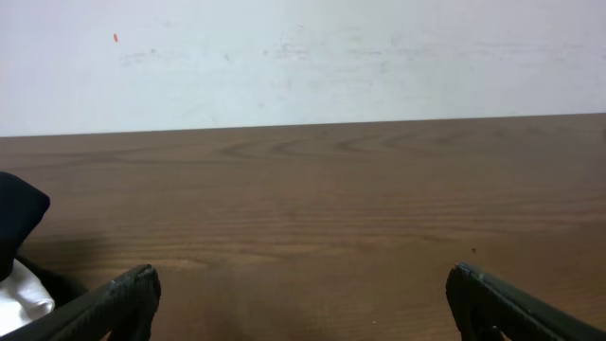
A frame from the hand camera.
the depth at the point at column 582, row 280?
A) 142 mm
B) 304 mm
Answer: B
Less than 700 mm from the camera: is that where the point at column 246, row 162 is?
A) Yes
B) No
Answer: A
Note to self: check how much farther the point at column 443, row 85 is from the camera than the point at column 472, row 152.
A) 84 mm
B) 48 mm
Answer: A
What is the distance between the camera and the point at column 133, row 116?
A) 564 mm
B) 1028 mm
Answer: A
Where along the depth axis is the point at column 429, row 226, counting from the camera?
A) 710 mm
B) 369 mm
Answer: B
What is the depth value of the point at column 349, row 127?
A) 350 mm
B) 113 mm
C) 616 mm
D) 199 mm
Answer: C
